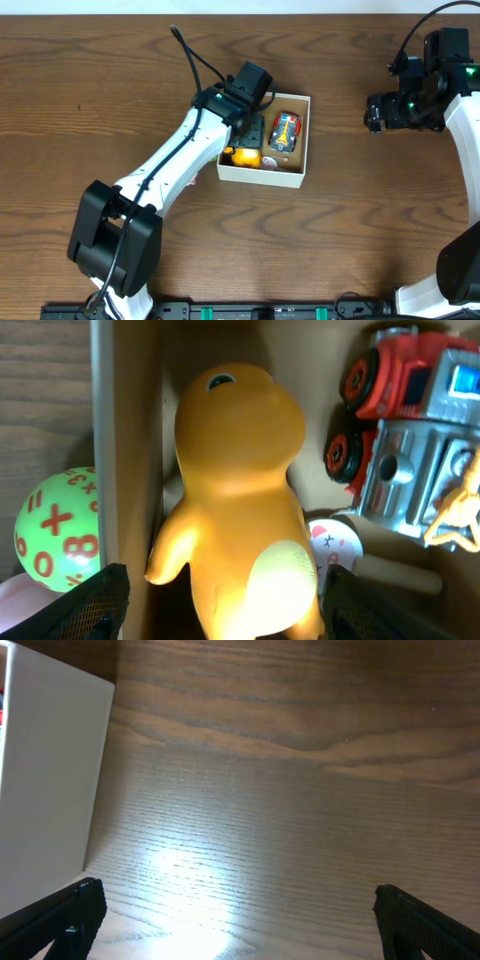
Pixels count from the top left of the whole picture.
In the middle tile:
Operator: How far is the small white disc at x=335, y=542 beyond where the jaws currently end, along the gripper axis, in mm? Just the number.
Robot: 87
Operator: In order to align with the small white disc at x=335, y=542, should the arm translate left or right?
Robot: right
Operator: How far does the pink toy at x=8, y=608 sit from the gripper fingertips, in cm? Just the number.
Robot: 13.9
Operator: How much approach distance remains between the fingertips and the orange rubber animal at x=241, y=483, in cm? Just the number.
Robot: 3.9
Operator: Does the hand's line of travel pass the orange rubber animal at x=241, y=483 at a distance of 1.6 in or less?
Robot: yes
